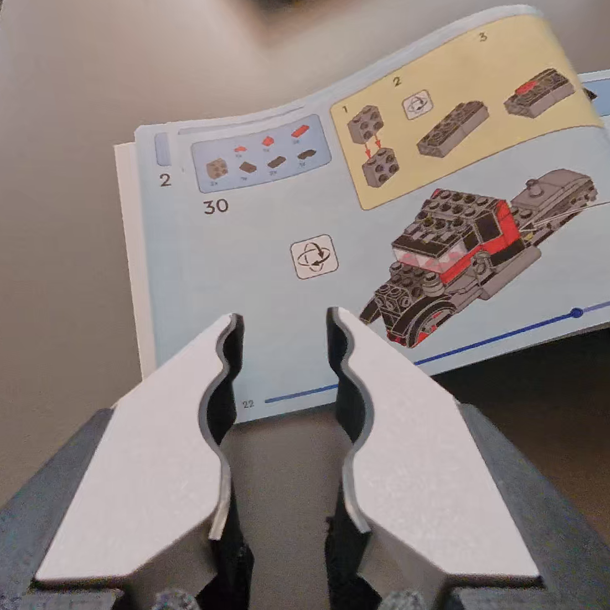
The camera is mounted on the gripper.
(1) Find the depth of the spot at [55, 261]. (Unit: cm) Return JSON.
Solution: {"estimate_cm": 17.0}
(2) What's the range from the camera to the spot at [35, 367] in cm? Return JSON.
Solution: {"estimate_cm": 15.1}
(3) Can you tell how far the spot at [140, 459] is from the camera in cm? Return JSON.
Solution: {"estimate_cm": 7.7}
(4) If I'm looking through this camera, how far away is the spot at [593, 273] in cm? Return JSON.
Solution: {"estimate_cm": 14.4}
(5) Order the spot at [578, 209] and the spot at [535, 559] by distance to the camera: which is closest? Return JSON.
Solution: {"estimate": "spot at [535, 559]"}
